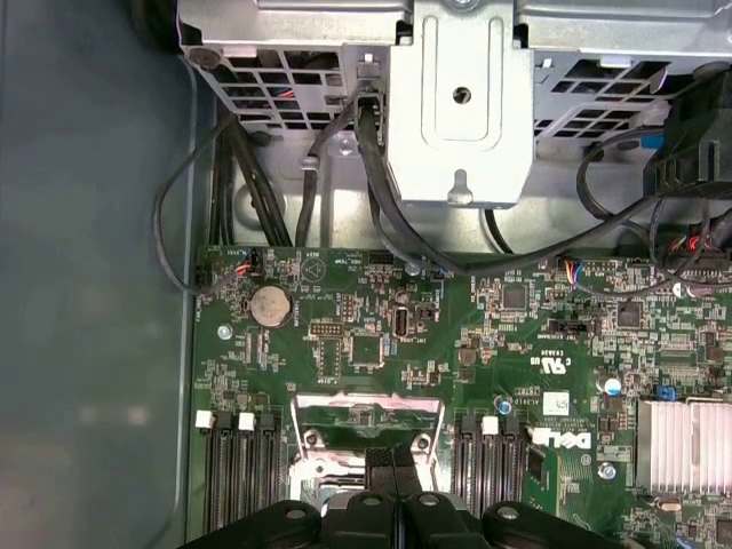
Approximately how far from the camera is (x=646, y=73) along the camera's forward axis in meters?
0.166

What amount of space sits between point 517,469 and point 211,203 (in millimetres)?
209

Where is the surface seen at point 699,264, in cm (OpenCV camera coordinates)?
(16.6, -0.7, 22.2)

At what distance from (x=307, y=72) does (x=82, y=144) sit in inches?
3.29

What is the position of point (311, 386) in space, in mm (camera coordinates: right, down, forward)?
(-26, 54, 229)

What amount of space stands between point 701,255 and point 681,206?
30 millimetres

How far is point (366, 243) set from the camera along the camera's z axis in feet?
0.803

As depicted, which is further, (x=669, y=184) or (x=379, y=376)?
(x=379, y=376)

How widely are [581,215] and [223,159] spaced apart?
19.6 centimetres

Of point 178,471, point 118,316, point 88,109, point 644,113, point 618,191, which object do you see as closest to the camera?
point 88,109

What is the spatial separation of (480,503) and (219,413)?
0.135 metres

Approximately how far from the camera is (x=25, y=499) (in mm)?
125

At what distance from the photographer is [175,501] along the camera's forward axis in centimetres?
22.0

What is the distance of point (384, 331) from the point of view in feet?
0.753

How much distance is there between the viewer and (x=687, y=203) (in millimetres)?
236

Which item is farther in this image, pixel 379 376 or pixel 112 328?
pixel 379 376

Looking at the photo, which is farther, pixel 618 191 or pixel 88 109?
pixel 618 191

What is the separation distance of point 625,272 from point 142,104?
9.29 inches

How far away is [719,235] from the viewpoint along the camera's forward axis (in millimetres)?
219

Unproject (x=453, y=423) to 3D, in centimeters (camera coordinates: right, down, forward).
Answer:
(4.5, 7.3, 22.7)

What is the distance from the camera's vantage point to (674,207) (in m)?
0.237

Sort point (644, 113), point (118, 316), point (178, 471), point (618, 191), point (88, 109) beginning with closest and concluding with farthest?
1. point (88, 109)
2. point (118, 316)
3. point (644, 113)
4. point (178, 471)
5. point (618, 191)

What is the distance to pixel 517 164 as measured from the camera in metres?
0.149
